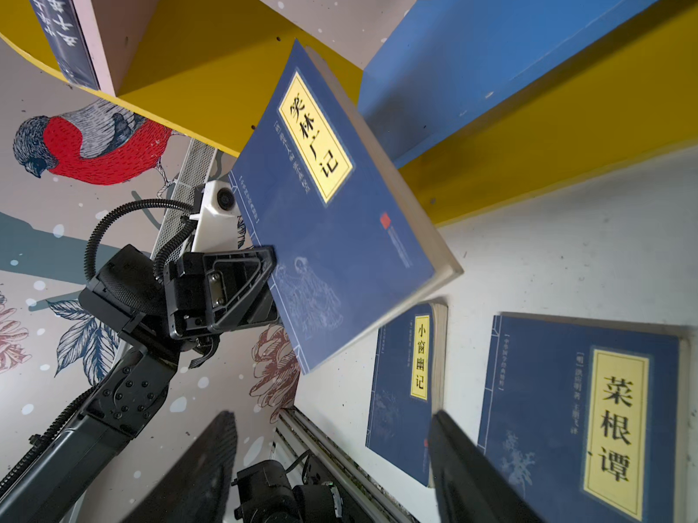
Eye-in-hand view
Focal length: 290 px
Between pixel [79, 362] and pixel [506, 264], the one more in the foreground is pixel [506, 264].
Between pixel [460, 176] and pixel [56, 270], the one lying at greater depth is pixel [56, 270].
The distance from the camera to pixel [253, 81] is 0.345 m.
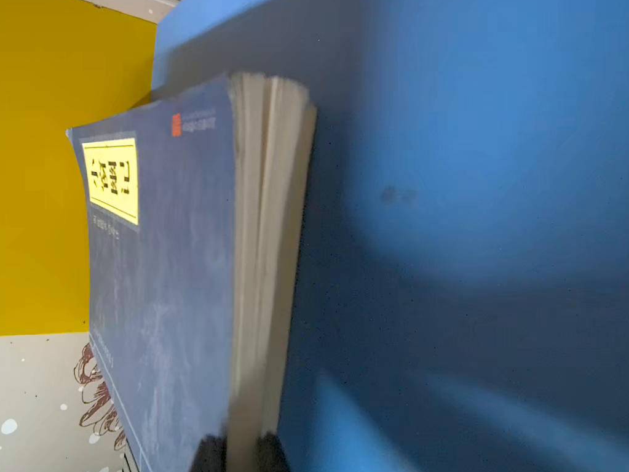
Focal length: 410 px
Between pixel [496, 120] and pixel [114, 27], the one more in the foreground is pixel [496, 120].
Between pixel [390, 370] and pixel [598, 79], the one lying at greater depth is pixel [390, 370].
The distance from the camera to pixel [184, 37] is 0.219 m.
